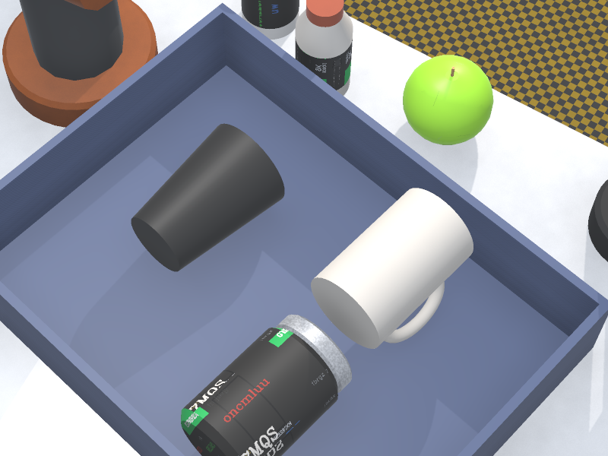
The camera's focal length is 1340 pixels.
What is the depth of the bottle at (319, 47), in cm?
109.6
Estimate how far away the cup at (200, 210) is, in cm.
104.2
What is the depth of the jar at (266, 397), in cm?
95.1
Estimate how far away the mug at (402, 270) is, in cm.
98.9
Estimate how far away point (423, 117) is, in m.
1.079
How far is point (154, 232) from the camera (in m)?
1.005
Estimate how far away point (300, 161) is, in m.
1.109
